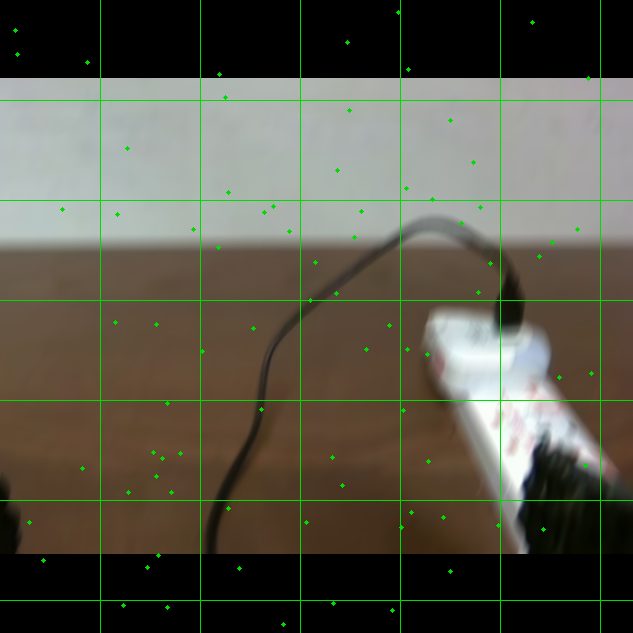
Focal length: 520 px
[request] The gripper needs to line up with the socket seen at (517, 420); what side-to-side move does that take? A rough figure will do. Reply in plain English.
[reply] 151 millimeters right, approximately.
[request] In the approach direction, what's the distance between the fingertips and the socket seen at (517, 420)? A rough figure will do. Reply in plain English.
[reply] About 179 millimeters along the axis.
